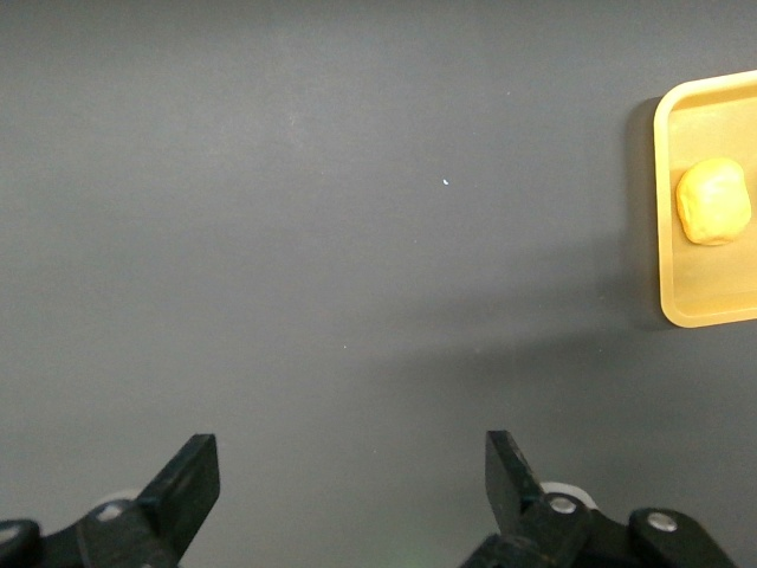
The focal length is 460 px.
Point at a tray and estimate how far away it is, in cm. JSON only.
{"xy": [697, 314], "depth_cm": 52.2}
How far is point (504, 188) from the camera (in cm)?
51.5
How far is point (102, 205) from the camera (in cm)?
52.6
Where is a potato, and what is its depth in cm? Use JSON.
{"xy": [712, 200], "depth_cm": 47.3}
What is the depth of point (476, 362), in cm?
55.7
